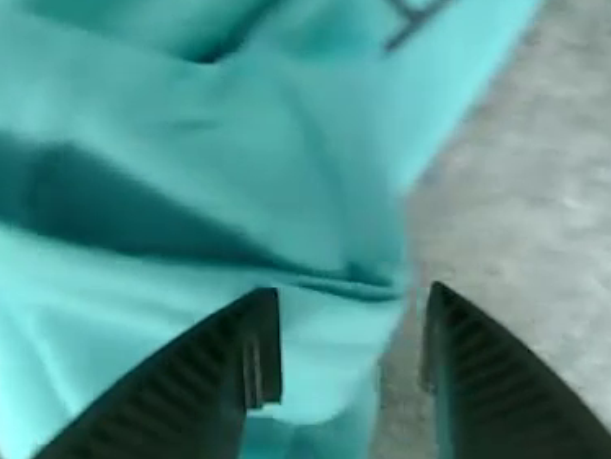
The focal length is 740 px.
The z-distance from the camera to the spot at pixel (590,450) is 9 cm.
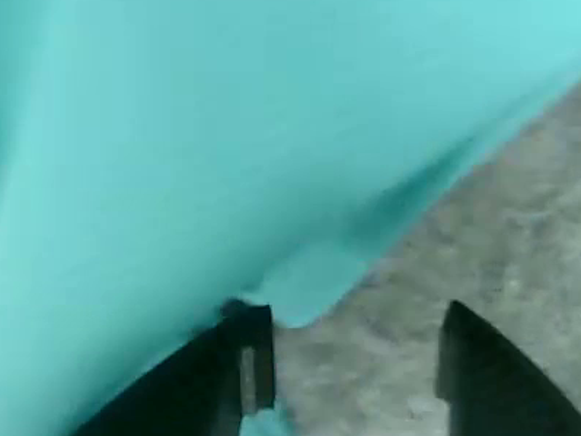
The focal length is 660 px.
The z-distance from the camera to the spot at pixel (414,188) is 13 cm.
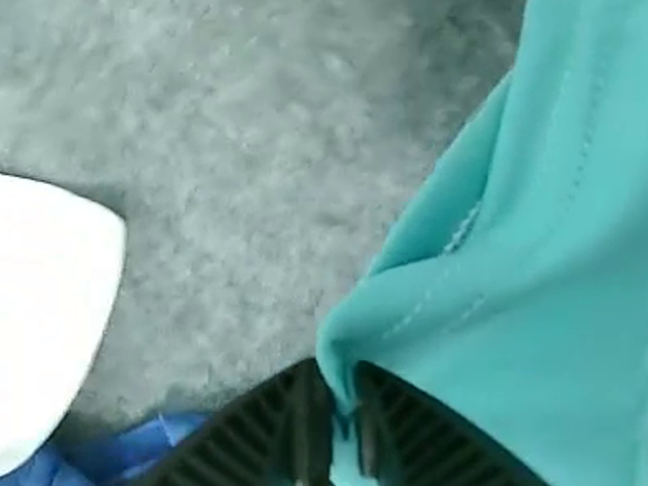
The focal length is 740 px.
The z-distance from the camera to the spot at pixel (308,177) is 23 cm.
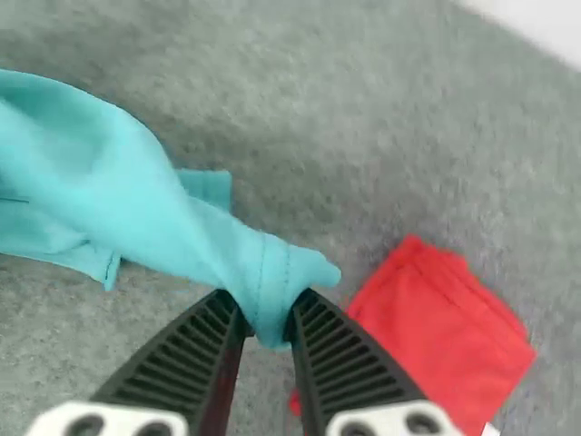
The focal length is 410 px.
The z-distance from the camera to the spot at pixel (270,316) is 12 cm.
